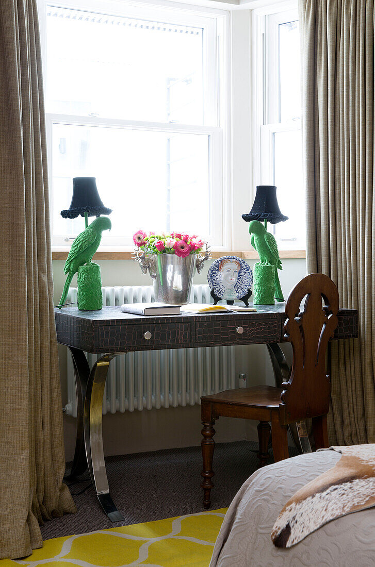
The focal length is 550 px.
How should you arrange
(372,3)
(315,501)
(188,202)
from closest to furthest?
1. (315,501)
2. (372,3)
3. (188,202)

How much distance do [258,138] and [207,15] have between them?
0.72m

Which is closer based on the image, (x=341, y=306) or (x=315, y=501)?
(x=315, y=501)

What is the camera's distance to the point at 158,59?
9.75ft

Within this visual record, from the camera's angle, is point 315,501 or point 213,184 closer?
point 315,501

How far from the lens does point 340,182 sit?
2.58 metres

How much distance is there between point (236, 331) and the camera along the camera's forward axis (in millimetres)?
2154

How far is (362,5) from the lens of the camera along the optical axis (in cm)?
249

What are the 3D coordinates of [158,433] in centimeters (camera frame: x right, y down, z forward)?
(-15, 79, 289)

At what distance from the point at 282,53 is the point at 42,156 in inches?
65.8

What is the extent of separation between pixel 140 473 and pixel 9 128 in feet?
5.24

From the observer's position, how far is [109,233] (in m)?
2.86

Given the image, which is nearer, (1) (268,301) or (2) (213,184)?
(1) (268,301)

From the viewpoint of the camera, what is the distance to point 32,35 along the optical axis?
2.10 meters

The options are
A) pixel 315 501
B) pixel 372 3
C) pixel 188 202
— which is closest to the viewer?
pixel 315 501

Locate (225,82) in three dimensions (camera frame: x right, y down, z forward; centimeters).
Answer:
(21, -111, 304)

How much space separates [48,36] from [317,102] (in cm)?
137

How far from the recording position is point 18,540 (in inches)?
71.6

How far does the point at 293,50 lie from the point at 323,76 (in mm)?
555

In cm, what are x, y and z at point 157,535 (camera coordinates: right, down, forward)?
(-11, 88, 193)

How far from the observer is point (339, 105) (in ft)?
8.47

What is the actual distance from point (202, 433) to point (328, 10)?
79.1 inches

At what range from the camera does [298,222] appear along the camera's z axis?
3.03 m
